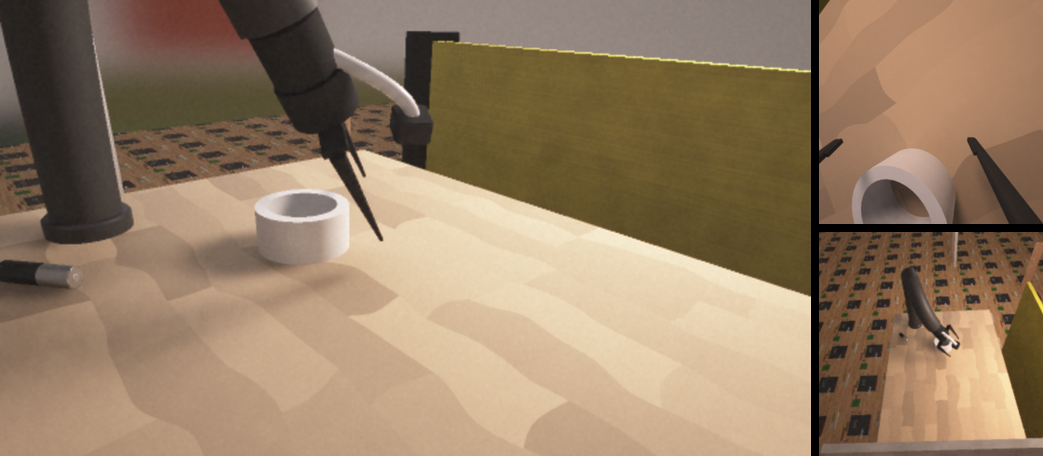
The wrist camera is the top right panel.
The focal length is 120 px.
Q: How far would I have to move to get from pixel [978, 30] to pixel [898, 86] in a straight line? Answer in mm. No need to be exact.
A: 110 millimeters
Q: Which one is more distant from the lens: pixel [974, 23] or pixel [898, 86]?
A: pixel [898, 86]
Q: Looking at this photo, what's the depth of pixel [966, 1]? Answer in mm. No need to be exact.
A: 125 millimeters
